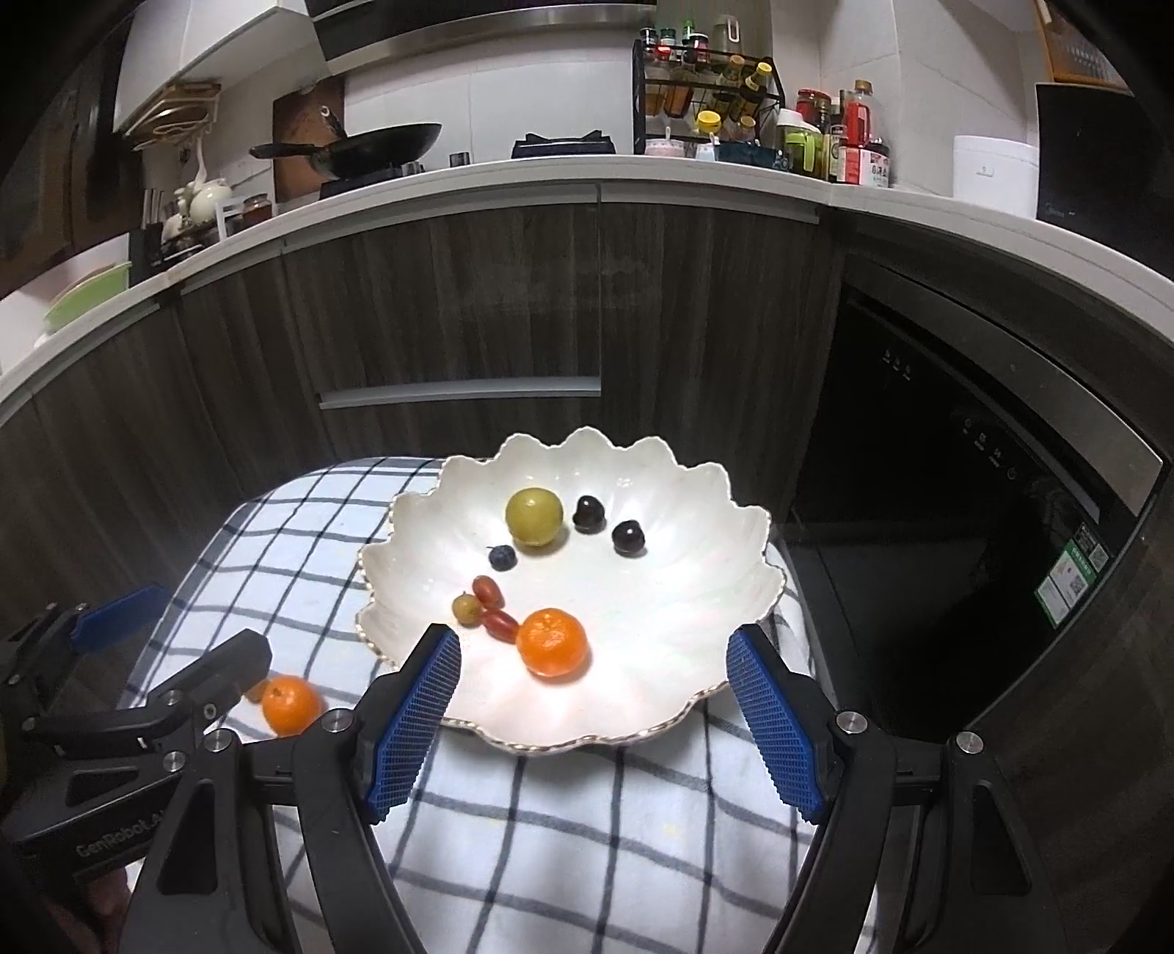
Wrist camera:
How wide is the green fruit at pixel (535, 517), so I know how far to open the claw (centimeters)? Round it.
5 centimeters or so.
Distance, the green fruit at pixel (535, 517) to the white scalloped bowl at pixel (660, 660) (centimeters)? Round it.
My estimate is 15 centimeters.
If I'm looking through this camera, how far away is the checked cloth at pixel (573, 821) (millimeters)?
Depth: 210 millimeters.
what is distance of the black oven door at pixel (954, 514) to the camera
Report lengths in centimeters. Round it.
That's 39 centimeters.
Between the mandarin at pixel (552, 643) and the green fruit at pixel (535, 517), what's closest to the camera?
The mandarin.
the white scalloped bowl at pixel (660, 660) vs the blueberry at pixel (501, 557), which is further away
The blueberry, by depth.
